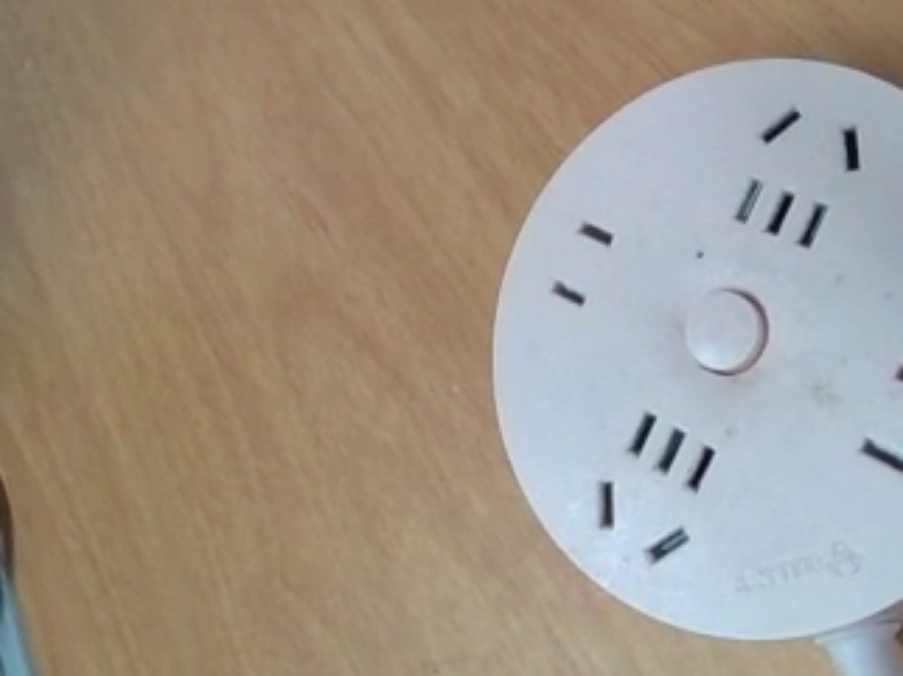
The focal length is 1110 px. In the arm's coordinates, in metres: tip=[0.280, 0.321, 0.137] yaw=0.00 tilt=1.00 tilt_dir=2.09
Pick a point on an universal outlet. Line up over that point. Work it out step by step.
Universal outlet: pixel (789, 332)
Spot straight below the gripper: (836, 612)
Offset right in the image ≈ -0.003 m
Offset up in the image ≈ 0.044 m
Image right, in the arm's axes = (cos(yaw), sin(yaw)) = (cos(0.00), sin(0.00)) = (1.000, 0.000)
Image up, in the arm's axes = (-sin(yaw), cos(yaw)) = (0.000, 1.000)
Move = offset right × image right + offset up × image up = -0.003 × (1.000, 0.000) + 0.044 × (0.000, 1.000) = (-0.003, 0.044) m
New position = tip + move = (0.280, 0.321) + (-0.003, 0.044) = (0.277, 0.365) m
Distance to move = √((-0.003)² + 0.044²) = 0.044 m
Already lined up (within 0.02 m)? 0.044 ≥ 0.02, so no
